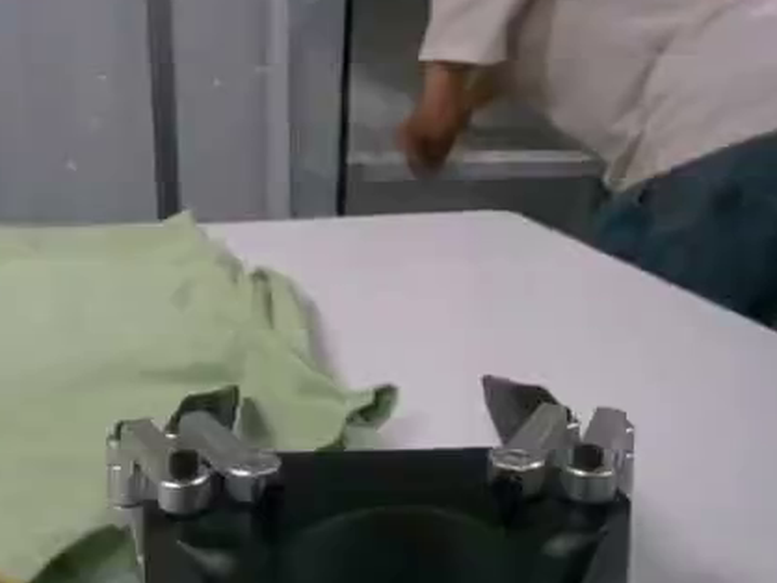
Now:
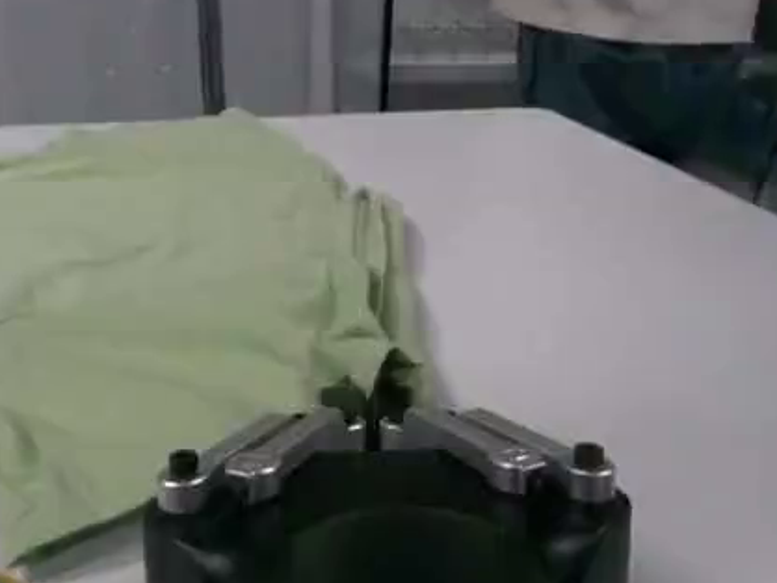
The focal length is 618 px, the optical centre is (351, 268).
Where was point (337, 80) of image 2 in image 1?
[294, 179]
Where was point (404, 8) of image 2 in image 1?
[360, 108]
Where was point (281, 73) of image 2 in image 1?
[238, 172]
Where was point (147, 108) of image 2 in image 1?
[98, 208]
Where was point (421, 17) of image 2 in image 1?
[377, 118]
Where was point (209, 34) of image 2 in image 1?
[164, 134]
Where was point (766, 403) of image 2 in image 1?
out of view
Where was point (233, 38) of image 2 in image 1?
[189, 138]
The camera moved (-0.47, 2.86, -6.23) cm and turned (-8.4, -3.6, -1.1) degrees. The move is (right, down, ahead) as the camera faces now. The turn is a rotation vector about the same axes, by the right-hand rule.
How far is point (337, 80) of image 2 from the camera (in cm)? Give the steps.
Same point in image 1: (294, 179)
Lens distortion: small
With the camera's turn undone = (294, 179) rotated by (8.4, 3.6, 1.1) degrees = (334, 84)
Disparity in y = 84 − 80 = 4 px, too small to triangulate
Depth by eye ≈ 147.1 cm
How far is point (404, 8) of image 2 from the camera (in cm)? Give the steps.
Same point in image 1: (360, 108)
Lens distortion: small
With the camera's turn undone = (360, 108) rotated by (8.4, 3.6, 1.1) degrees = (405, 7)
Disparity in x = 405 − 404 = 1 px, too small to triangulate
Depth by eye ≈ 161.1 cm
